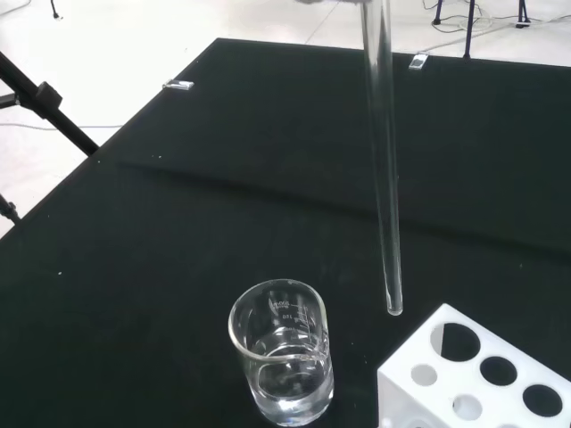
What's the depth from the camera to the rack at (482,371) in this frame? around 33.9 cm
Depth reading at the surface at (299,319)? around 41.5 cm
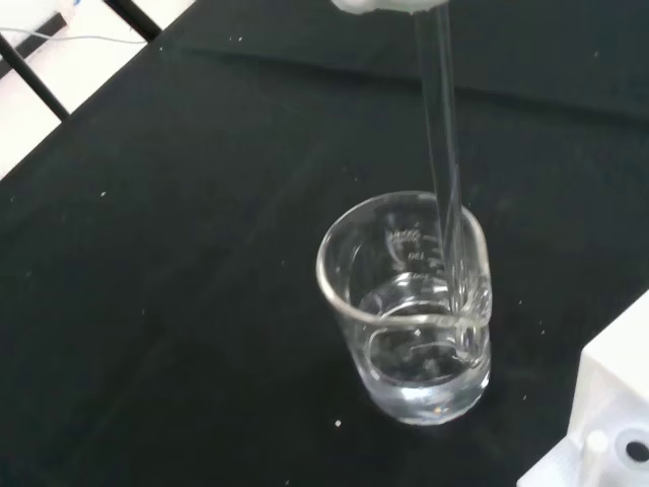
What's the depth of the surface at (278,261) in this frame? around 38.4 cm
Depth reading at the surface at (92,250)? around 42.9 cm
